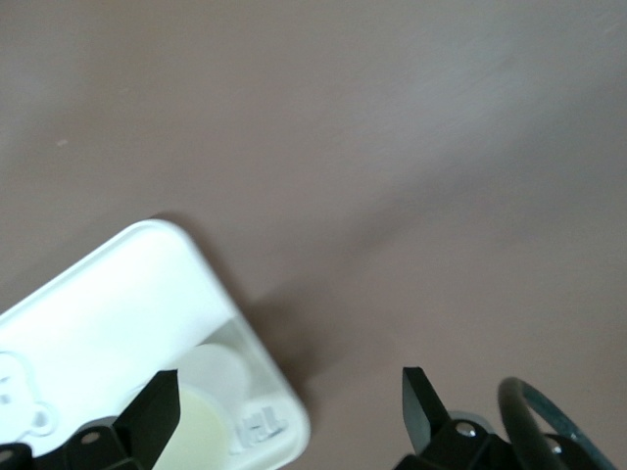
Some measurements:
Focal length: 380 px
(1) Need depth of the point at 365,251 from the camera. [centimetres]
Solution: 28.0 cm.
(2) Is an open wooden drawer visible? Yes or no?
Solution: No.
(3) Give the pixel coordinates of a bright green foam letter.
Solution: There isn't a bright green foam letter in this view.
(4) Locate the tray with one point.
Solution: 109,312
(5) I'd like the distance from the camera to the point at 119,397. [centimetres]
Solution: 30.7 cm.
